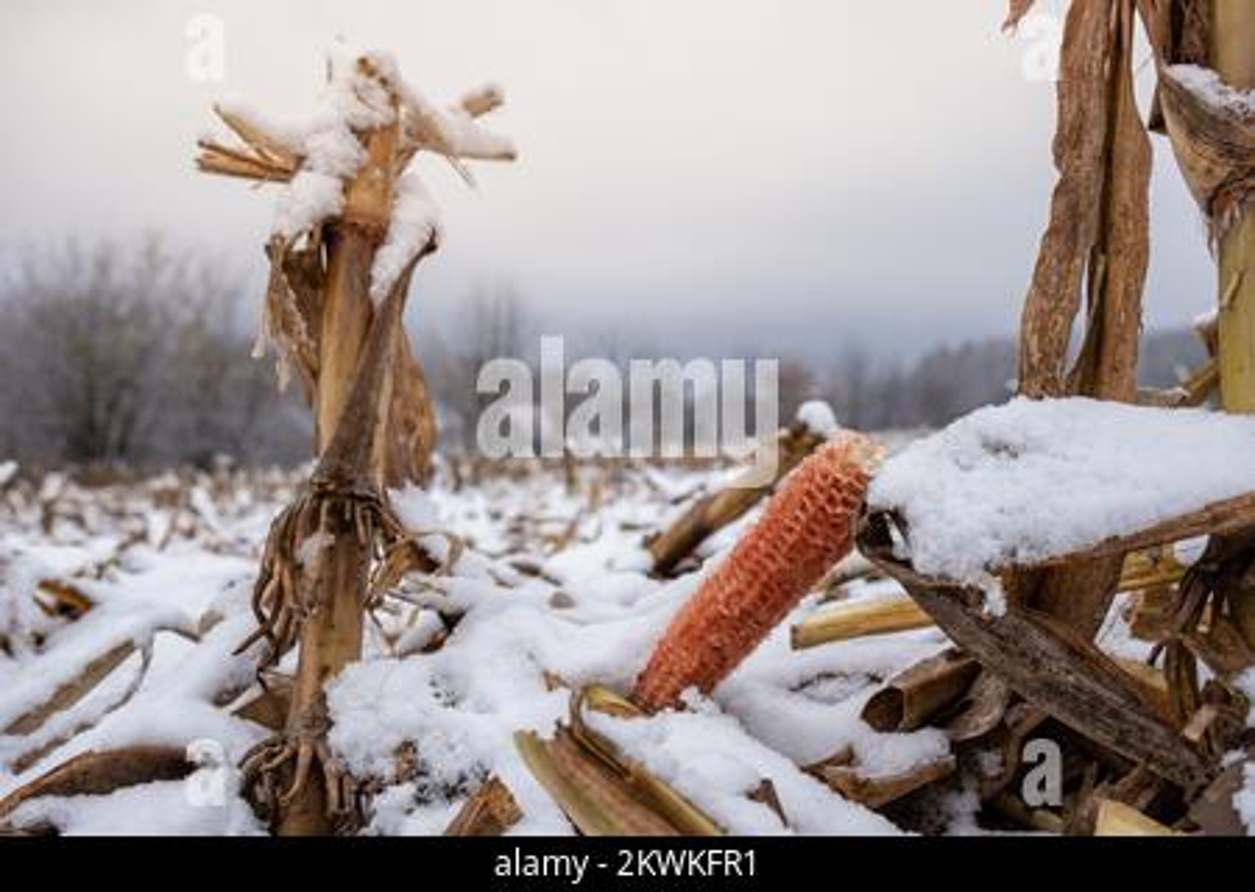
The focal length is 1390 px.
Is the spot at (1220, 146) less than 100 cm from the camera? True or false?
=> True
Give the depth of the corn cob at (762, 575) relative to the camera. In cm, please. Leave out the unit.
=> 63
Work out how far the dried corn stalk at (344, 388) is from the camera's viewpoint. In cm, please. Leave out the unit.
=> 70
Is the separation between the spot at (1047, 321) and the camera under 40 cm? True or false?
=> False
